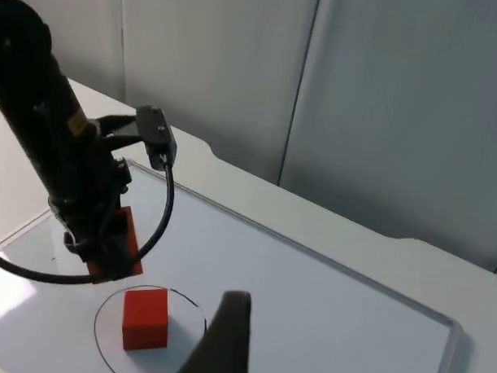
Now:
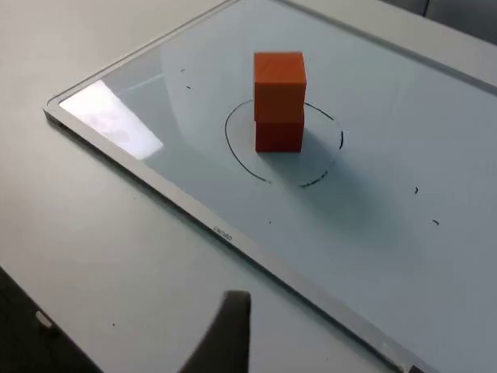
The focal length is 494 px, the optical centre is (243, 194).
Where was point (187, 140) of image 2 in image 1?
[55, 339]
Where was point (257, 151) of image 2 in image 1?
[124, 349]
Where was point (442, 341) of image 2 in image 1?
out of view
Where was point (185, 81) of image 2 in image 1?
[57, 271]
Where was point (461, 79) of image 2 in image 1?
[307, 254]
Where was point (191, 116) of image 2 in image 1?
[60, 310]
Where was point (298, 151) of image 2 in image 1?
[165, 346]
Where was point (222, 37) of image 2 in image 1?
hidden
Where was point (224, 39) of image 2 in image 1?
hidden
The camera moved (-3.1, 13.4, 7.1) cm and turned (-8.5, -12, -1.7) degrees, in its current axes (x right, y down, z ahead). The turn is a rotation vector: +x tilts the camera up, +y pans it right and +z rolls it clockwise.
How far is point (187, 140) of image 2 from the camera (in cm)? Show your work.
In image 1: (55, 339)
Lens distortion: small
With the camera's turn undone = (55, 339) rotated by (8.5, 12, 1.7) degrees = (167, 253)
Parallax in y = 253 − 140 = 113 px
Pixels from centre = 253 − 194 = 59 px
Depth = (focal length × move down − pixels from centre × move ahead) / parallax = (494 × 13.4 − 59 × 7.1) / 113 = (6619.6 − 418.9) / 113 = 6200.7 / 113 = 54.9 cm
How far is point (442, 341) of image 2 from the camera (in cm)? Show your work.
In image 1: out of view, so can't triangulate
Estimated depth ≈ 40.9 cm
